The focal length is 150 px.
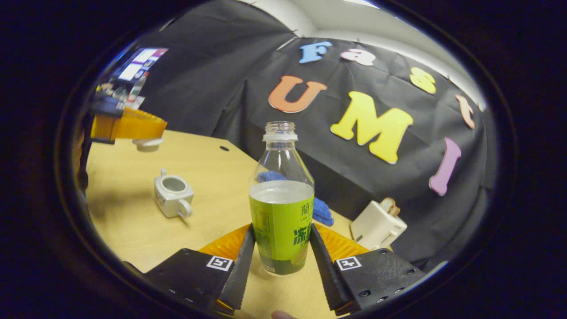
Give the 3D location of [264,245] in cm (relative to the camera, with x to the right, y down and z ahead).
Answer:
(-1.9, 8.7, 11.1)

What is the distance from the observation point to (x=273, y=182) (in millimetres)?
106

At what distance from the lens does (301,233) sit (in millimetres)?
108

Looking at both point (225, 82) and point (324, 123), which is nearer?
point (324, 123)

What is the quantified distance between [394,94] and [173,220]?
1061 millimetres

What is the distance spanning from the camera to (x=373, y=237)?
1.037ft

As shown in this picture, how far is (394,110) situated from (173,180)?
907 millimetres

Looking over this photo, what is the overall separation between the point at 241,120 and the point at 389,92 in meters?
0.975

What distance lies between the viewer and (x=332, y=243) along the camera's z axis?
93mm

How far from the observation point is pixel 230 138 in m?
0.935

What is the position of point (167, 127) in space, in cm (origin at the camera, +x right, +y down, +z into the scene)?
(-83.5, -28.4, 72.7)

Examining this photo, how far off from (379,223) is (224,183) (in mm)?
511

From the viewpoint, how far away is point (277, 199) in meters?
0.101

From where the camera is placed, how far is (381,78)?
22.70 inches

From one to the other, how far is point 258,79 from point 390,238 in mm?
1297

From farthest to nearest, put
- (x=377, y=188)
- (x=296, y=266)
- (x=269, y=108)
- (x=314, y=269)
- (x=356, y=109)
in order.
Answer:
(x=269, y=108) > (x=356, y=109) > (x=377, y=188) > (x=314, y=269) > (x=296, y=266)

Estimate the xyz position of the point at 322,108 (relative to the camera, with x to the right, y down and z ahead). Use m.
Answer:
(0.199, -0.327, 0.688)

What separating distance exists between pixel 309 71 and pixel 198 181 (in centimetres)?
97.8

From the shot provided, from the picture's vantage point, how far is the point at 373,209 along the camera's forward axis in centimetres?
42.0

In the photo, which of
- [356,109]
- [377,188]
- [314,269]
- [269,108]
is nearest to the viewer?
[314,269]

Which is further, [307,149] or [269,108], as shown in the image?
[269,108]

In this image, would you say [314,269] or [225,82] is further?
[225,82]

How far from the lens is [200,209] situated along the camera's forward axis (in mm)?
255
